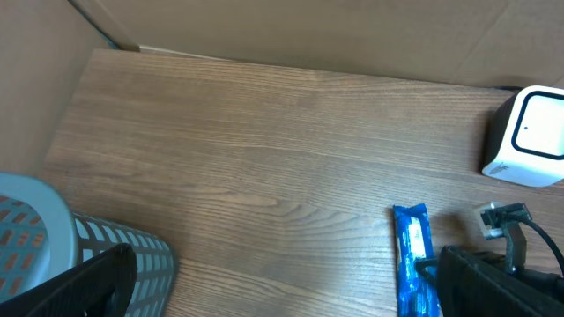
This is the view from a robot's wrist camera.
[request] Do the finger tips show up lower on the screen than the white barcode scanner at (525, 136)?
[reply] yes
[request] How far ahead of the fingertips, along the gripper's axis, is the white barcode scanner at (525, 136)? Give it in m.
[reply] 0.293
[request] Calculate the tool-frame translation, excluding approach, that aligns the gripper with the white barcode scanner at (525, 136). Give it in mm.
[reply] right 333, down 71
